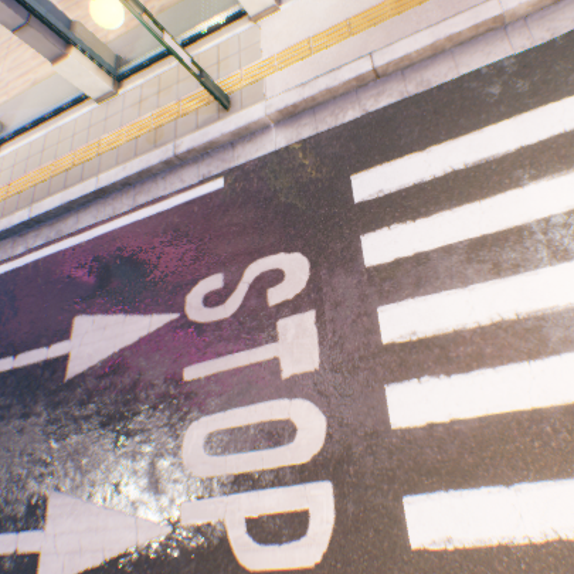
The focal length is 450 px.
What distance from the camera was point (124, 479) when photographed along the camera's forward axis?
499 cm

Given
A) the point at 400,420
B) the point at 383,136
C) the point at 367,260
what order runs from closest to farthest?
the point at 400,420
the point at 367,260
the point at 383,136

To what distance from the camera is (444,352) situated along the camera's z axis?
146 inches

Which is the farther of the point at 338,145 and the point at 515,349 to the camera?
the point at 338,145

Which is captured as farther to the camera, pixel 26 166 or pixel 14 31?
pixel 26 166

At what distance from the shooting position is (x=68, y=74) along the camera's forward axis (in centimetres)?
667

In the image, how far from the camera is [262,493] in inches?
164

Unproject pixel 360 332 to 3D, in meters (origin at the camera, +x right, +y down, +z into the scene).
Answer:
(0.69, 0.40, 4.14)

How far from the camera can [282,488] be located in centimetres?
410

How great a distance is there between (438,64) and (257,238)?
272cm

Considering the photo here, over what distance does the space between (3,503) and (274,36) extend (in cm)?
650

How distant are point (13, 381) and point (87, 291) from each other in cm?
151

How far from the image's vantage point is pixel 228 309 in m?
4.98

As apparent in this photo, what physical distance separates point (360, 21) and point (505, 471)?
4.81 m

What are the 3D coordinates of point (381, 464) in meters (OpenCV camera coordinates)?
(0.78, 1.41, 3.73)

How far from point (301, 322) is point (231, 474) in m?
1.51

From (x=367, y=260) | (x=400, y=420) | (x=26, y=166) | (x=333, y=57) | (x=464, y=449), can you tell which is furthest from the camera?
(x=26, y=166)

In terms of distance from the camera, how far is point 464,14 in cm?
432

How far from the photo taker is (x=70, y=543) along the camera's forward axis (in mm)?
5094

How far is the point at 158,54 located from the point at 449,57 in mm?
4418

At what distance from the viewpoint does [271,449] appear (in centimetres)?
425

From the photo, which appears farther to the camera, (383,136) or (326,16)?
(326,16)

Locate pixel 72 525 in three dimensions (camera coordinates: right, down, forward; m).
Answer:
(-2.18, 2.43, 5.15)
